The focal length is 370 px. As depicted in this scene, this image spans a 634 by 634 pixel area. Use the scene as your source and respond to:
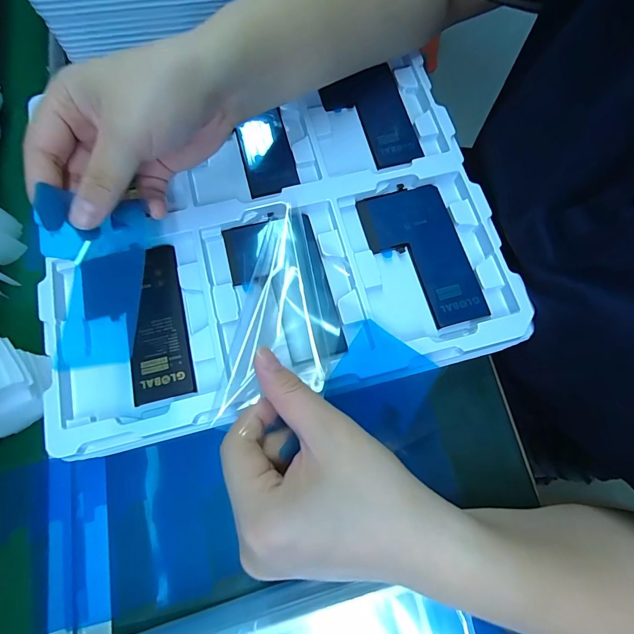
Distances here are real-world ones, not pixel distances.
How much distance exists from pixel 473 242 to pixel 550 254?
64 millimetres

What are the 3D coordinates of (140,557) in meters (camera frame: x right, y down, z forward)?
(-0.119, 0.163, 0.250)

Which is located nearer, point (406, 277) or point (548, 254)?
point (548, 254)

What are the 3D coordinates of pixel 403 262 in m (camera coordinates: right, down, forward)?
(0.063, -0.039, 0.269)

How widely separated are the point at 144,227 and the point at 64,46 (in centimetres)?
24.8

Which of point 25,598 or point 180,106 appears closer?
point 180,106

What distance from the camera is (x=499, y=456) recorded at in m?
0.272

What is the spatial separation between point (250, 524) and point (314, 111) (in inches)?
11.76

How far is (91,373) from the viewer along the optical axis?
0.244 m

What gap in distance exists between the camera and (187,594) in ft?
0.789

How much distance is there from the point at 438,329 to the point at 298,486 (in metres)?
0.149

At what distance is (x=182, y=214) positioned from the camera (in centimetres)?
27.0

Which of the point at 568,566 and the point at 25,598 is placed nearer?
the point at 568,566

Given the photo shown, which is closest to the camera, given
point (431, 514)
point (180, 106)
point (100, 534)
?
point (431, 514)

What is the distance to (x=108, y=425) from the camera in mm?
226

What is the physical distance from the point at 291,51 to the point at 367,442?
23.7 cm

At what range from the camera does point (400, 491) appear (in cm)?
16.9

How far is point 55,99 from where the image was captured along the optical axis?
0.196 metres

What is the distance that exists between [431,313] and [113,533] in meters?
0.267

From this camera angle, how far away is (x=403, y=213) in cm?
28.0

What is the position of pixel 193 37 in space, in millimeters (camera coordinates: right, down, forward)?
(-67, -152, 201)

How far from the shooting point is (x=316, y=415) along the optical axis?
0.177 m

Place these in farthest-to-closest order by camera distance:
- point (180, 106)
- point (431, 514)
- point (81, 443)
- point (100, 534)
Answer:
point (100, 534)
point (81, 443)
point (180, 106)
point (431, 514)
